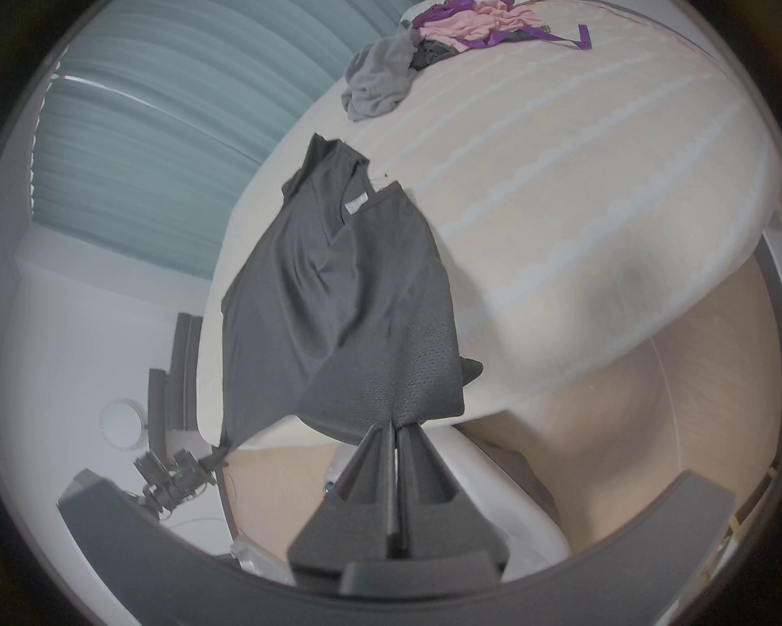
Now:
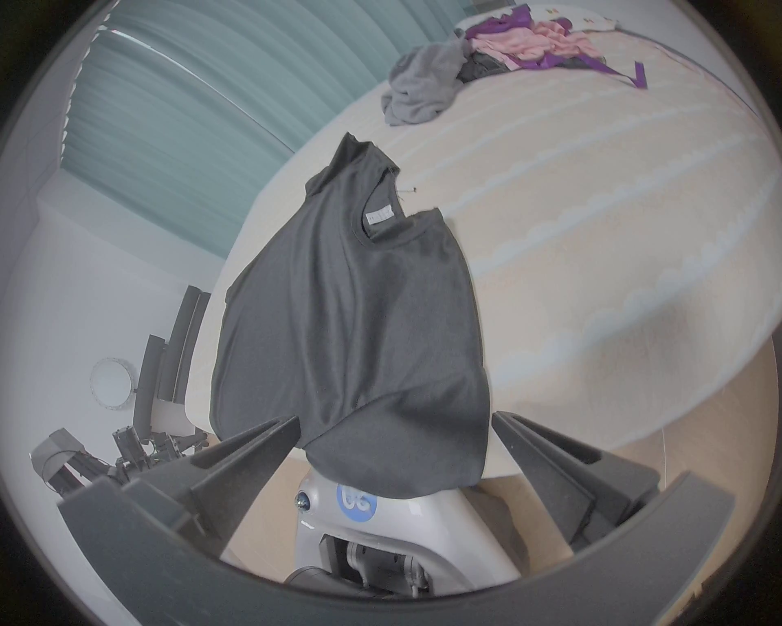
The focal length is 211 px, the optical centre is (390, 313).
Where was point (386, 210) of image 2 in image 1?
[363, 198]
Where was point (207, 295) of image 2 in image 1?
[199, 318]
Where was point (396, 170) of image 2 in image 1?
[366, 161]
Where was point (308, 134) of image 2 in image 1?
[272, 143]
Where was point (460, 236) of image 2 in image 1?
[430, 207]
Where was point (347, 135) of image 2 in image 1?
[315, 135]
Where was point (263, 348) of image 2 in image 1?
[267, 347]
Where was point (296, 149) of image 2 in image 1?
[264, 158]
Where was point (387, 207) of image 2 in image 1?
[363, 195]
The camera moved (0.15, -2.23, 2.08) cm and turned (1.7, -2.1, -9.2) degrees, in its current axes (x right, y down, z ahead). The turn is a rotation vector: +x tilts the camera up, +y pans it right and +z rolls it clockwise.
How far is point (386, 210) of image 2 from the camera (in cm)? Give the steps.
Same point in image 1: (363, 198)
Lens distortion: too large to triangulate
Estimated depth ~ 23.4 cm
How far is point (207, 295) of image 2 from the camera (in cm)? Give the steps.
Same point in image 1: (199, 318)
Lens distortion: too large to triangulate
Estimated depth ~ 185.9 cm
